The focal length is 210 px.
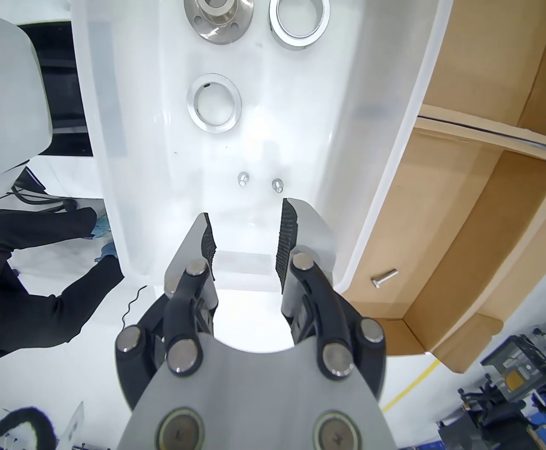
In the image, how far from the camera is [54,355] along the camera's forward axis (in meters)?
1.694

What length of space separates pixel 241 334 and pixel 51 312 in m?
0.808

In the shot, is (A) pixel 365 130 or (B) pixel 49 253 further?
(B) pixel 49 253

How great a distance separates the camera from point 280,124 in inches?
8.09

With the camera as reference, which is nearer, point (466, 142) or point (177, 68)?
point (177, 68)

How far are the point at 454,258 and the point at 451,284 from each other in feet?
0.128

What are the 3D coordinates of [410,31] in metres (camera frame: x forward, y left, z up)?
(0.112, -0.092, 0.114)

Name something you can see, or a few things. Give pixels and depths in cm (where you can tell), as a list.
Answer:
- bolts (243, 177): 22.8 cm
- rings (213, 104)
- hub (219, 15): 14.9 cm
- tray floor (187, 170): 22.8 cm

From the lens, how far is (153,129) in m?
0.206

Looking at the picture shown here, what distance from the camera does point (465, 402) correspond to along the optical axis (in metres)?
2.319

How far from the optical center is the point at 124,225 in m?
0.158

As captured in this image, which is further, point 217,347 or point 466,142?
point 466,142

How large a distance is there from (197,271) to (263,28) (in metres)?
0.205

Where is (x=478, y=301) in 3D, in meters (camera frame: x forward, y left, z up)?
(0.254, -0.300, -0.115)

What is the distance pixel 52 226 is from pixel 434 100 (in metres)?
1.049

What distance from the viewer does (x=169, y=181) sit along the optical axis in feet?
0.764

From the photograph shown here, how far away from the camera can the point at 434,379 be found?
2.032 m

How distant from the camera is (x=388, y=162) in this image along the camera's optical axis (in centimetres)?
13.2
